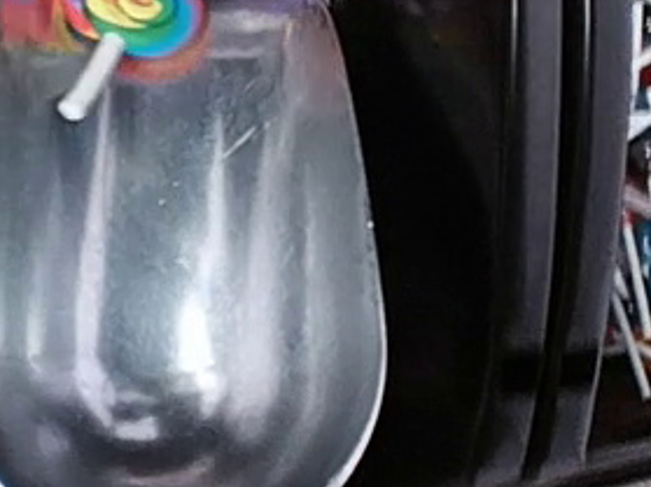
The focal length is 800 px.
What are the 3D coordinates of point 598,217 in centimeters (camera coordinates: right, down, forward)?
(3.8, -0.3, 10.7)

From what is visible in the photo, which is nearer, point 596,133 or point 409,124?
point 596,133

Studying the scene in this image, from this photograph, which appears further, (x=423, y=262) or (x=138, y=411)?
(x=423, y=262)

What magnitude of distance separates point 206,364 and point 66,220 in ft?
0.086

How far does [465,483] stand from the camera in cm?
11.3

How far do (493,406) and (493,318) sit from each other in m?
0.013

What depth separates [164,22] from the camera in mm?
114

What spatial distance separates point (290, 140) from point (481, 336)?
0.126ft

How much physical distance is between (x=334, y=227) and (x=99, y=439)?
42 millimetres

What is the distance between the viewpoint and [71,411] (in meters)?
0.093

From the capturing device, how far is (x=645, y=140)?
0.195 m

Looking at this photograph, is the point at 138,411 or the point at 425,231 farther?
the point at 425,231

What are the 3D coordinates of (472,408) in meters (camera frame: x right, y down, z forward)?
(0.021, 0.023, 0.112)

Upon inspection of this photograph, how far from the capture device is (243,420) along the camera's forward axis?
9.9cm

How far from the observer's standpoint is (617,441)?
174mm

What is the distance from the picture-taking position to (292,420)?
0.100m

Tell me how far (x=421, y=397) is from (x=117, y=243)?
0.054m

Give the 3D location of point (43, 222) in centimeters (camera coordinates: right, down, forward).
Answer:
(-3.7, -0.3, 9.9)

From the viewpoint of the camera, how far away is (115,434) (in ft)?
0.308

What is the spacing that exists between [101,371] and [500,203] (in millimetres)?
55

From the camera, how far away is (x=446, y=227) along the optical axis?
0.116 metres
